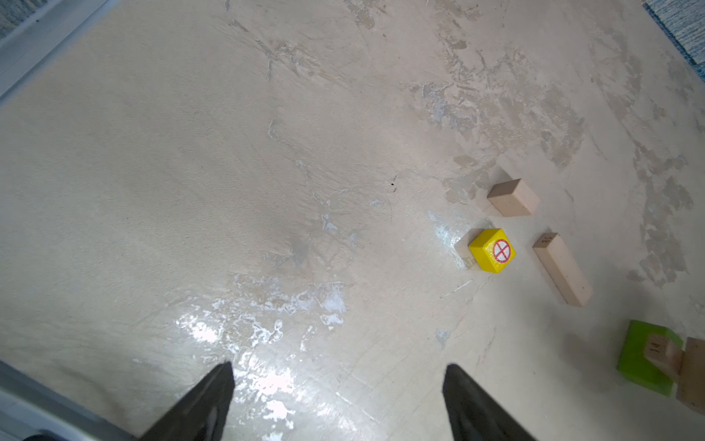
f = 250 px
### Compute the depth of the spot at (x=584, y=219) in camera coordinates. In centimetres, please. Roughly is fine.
Approximately 29cm.

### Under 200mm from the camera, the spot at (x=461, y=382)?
Yes.

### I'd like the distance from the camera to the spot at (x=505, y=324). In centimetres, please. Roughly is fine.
Approximately 25cm.

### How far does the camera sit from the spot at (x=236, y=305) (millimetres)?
Approximately 193mm.

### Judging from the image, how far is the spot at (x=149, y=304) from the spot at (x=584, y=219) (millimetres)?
Approximately 444mm.

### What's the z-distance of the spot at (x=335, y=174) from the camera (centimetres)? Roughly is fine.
Approximately 22cm.

